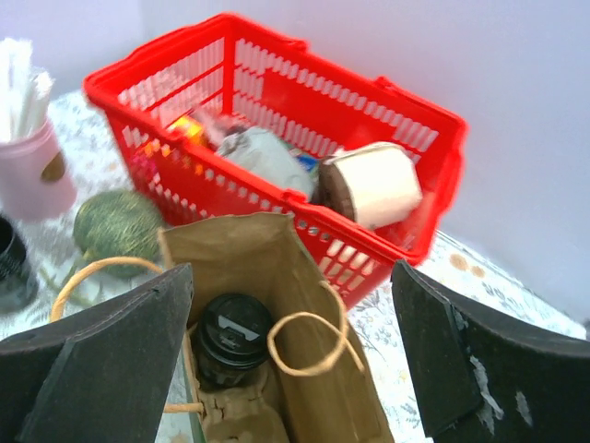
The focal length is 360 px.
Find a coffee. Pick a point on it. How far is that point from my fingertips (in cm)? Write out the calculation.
Where the fingertips would meet: pixel (291, 272), depth: about 14.9 cm
Coffee: pixel (231, 333), depth: about 39.1 cm
Forward = object depth - fingertip depth = 39.1 - 14.9 = 24.2 cm
Right of the fingertips: about -6.7 cm
Down from the fingertips: about 9.7 cm
Straight-line distance = sqrt(forward^2 + right^2 + down^2) = sqrt(24.2^2 + (-6.7)^2 + 9.7^2) = 26.9 cm
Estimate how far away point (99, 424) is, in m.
0.080
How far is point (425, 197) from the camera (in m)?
0.482
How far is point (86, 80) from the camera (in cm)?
42.5
